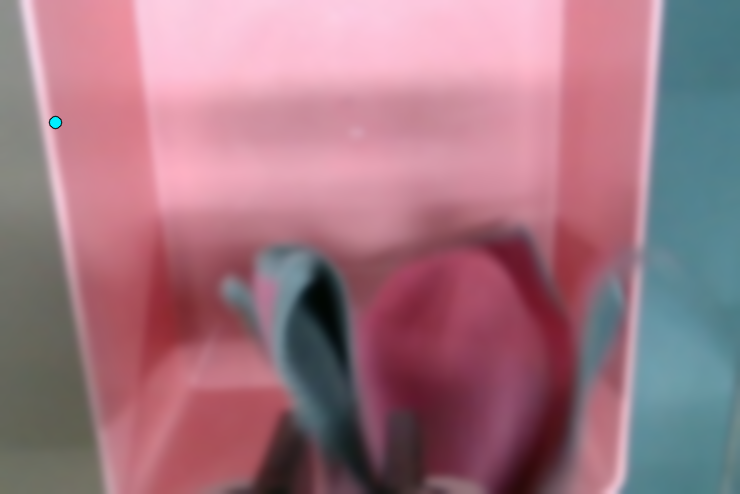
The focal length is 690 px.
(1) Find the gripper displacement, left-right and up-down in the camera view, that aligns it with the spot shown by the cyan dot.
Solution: 12.2 cm to the left, 7.6 cm up.
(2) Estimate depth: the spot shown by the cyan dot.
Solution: Approximately 27.1 cm.
